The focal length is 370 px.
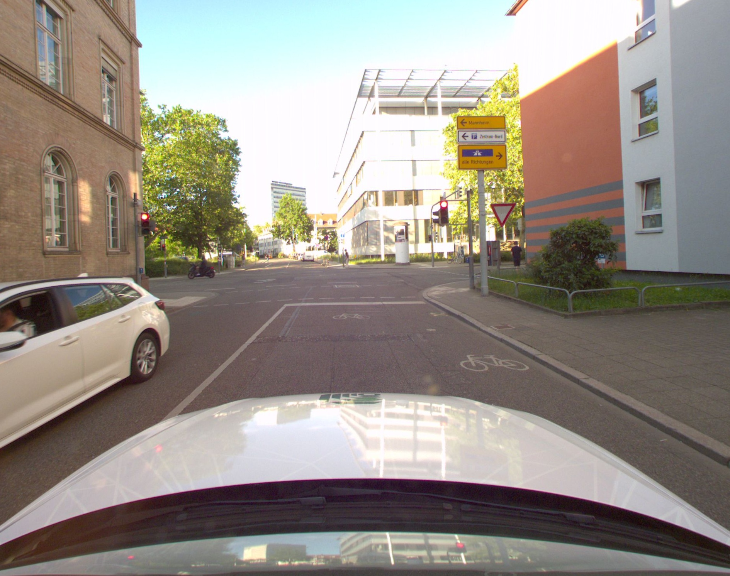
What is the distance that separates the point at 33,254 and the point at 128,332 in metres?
6.62

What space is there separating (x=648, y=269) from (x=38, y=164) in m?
16.9

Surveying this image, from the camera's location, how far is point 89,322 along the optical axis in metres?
3.93

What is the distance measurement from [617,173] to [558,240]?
4793mm

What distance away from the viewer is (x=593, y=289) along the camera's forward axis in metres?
7.95

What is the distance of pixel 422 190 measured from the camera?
47.3 meters

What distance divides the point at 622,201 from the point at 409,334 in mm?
9496

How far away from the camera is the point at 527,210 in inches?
675

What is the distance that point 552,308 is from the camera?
8.49 m

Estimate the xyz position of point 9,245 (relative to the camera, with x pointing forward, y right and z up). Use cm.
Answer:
(789, -792, 93)

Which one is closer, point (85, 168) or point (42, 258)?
point (42, 258)

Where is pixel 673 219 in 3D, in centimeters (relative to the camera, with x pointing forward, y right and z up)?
(1059, 842, 188)

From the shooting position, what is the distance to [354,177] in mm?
56237

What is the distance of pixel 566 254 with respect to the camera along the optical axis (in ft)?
30.3

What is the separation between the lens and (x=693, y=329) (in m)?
6.36

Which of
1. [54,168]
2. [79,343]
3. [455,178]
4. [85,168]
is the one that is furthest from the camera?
[455,178]

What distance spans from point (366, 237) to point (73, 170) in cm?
3919

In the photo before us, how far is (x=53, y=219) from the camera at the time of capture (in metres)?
9.55

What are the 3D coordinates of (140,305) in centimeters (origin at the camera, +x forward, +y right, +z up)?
(489, -300, -23)

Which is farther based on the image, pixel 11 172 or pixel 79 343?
pixel 11 172

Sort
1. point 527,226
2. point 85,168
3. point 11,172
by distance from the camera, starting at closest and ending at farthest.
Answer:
point 11,172, point 85,168, point 527,226

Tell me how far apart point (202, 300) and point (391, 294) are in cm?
714
